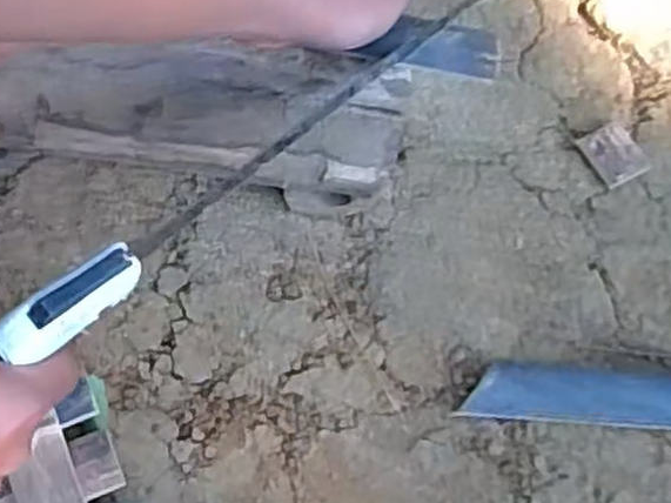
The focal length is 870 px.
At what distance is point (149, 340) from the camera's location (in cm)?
55.0

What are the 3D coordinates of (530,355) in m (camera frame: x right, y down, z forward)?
(0.122, 0.067, 0.611)

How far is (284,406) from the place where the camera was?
22.11 inches

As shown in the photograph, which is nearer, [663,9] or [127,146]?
[127,146]

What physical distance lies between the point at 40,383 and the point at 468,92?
40.2cm

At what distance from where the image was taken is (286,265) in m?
0.587

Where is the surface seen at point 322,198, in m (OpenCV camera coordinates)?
(-0.011, -0.036, 0.586)

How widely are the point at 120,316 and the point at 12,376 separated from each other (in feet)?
0.570

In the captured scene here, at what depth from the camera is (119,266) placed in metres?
0.405

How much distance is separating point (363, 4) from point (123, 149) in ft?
0.579

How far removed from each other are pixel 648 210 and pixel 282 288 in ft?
0.878

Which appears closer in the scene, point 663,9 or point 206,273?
point 206,273

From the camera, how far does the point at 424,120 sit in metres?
0.652

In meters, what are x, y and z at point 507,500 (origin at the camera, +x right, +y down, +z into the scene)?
(0.100, 0.152, 0.574)

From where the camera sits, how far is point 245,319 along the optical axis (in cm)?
56.9

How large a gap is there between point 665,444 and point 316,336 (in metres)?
0.229

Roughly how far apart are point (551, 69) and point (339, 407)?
30.5cm

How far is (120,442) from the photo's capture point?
529 mm

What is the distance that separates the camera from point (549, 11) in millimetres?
704

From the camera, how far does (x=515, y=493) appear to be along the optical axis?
0.576 meters
